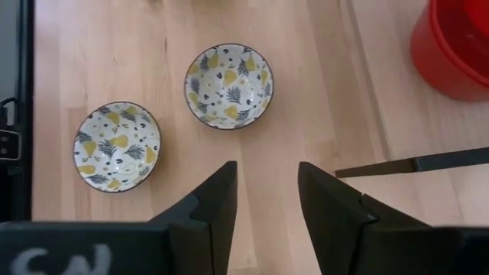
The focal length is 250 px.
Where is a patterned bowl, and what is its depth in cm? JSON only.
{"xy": [230, 76], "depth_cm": 38.3}
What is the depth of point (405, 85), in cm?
22.4
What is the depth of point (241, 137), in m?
0.38
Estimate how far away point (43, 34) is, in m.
0.46
